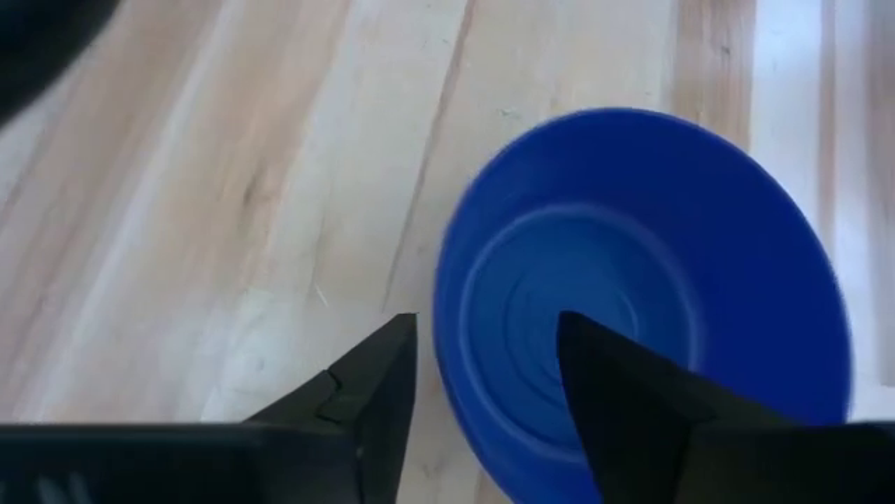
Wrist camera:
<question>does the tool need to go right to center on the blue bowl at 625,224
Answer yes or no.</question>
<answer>yes</answer>
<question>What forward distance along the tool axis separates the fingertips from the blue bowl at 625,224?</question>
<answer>about 52 mm</answer>
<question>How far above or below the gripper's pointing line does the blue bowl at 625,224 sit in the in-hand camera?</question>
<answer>13 mm up</answer>
